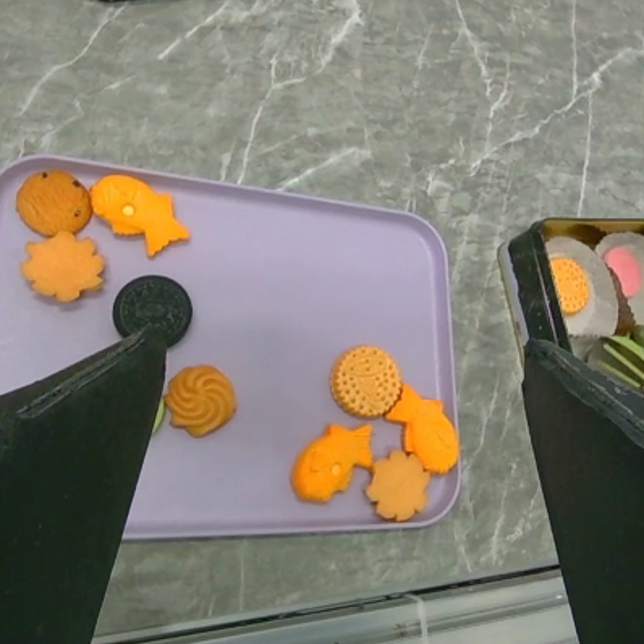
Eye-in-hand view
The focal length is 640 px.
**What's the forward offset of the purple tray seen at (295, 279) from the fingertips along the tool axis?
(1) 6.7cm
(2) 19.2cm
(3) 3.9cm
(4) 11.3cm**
2

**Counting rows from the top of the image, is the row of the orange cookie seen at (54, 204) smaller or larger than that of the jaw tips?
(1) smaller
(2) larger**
1

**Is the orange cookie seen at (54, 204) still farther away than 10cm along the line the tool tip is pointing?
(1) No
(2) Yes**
2

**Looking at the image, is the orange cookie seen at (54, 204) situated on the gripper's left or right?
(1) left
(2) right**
1

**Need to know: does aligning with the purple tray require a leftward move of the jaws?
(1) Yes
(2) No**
1

